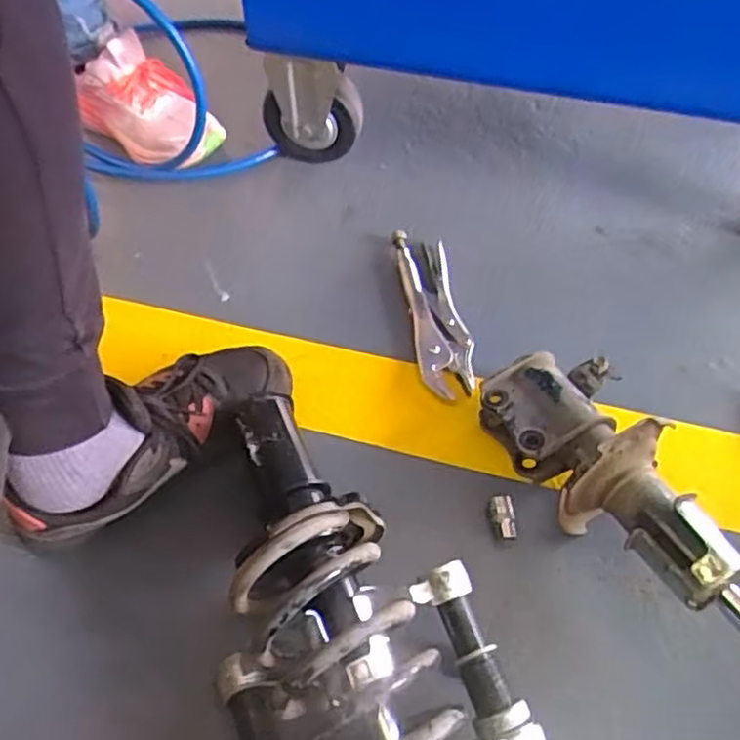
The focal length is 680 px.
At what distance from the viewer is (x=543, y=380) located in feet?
2.131

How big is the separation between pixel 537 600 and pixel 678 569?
132 mm

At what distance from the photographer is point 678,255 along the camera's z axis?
2.674ft

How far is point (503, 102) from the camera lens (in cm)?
92.9

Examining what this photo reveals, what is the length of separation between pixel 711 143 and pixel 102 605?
0.908 m

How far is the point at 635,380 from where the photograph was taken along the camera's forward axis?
2.383 ft

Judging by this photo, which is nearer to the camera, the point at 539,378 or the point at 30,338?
the point at 30,338

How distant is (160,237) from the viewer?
85.1cm

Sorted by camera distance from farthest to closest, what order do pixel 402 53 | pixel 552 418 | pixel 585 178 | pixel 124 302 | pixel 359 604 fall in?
pixel 585 178 → pixel 124 302 → pixel 402 53 → pixel 552 418 → pixel 359 604

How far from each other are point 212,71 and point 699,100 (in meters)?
0.719

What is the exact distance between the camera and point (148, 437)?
22.62 inches

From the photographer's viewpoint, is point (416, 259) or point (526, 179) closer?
point (416, 259)

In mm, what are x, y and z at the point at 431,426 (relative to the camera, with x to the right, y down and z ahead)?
(63, 57, 688)

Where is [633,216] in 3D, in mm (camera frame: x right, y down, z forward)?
(322, -188, 836)

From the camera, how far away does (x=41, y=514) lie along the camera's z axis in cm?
55.6

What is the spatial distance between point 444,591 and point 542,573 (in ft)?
0.457

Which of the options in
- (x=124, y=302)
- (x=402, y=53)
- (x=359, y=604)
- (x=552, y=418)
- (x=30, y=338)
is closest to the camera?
(x=30, y=338)

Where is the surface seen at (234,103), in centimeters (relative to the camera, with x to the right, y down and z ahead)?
(-21.3, -41.9, 107.6)

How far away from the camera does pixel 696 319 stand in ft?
2.531

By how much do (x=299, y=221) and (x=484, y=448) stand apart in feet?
1.233

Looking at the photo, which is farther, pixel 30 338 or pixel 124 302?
pixel 124 302

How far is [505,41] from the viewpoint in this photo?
2.044 feet

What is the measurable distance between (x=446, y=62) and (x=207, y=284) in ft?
1.163
